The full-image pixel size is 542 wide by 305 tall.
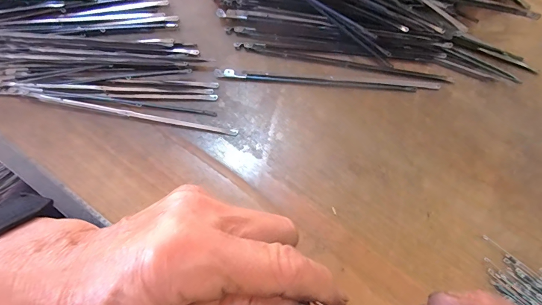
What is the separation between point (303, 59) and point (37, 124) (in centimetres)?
23.4

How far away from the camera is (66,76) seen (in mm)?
271

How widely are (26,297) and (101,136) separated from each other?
0.160 metres

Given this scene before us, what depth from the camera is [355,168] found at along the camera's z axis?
9.91 inches

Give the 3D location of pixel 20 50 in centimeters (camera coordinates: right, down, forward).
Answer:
(-22.1, -9.0, 27.9)

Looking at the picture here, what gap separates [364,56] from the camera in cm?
27.6

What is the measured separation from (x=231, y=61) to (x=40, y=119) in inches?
6.72

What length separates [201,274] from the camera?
0.369 ft

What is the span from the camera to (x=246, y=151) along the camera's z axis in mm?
261

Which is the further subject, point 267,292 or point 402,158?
point 402,158

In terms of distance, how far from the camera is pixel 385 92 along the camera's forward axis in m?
0.270

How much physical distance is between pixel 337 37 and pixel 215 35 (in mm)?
110

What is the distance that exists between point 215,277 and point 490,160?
24.4 cm

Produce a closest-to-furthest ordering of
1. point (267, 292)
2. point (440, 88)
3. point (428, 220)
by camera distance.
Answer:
point (267, 292) → point (428, 220) → point (440, 88)

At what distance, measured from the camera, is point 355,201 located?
0.811 feet

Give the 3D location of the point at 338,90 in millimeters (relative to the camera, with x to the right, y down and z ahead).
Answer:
(58, -53, 272)

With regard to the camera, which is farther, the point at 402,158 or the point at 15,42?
the point at 15,42

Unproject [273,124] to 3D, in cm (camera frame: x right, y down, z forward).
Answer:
(0.2, -2.4, 26.7)

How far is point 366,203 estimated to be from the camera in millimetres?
246

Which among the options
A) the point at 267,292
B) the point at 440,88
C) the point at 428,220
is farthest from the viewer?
the point at 440,88

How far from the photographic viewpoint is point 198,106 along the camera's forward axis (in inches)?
10.61

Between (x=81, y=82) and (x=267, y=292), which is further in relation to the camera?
(x=81, y=82)

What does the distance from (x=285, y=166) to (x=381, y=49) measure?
0.132 m
